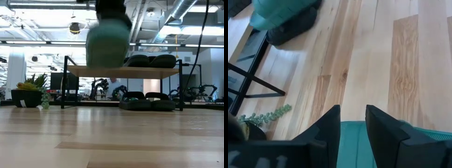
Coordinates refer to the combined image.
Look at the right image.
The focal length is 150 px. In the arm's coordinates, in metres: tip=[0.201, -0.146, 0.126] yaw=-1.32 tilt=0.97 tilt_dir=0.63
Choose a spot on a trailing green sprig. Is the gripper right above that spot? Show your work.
Trailing green sprig: at (266, 117)
Going straight down, the gripper lands at: (395, 142)
Error right in the picture ~ -0.293 m
Error up in the picture ~ 0.081 m
Picture right, in the arm's axes = (cos(yaw), sin(yaw)) = (cos(-1.32), sin(-1.32)) = (0.248, -0.969)
Picture up, in the arm's axes = (-sin(yaw), cos(yaw)) = (0.969, 0.248)
Move = error right * picture right + error up * picture up = -0.293 * (0.248, -0.969) + 0.081 * (0.969, 0.248) = (0.006, 0.304) m
Target = tip + move = (0.201, -0.146) + (0.006, 0.304) = (0.207, 0.158) m
Length of the move = sqrt(0.006**2 + 0.304**2) = 0.304 m
Lined up (within 0.02 m)? 0.304 >= 0.02, so no
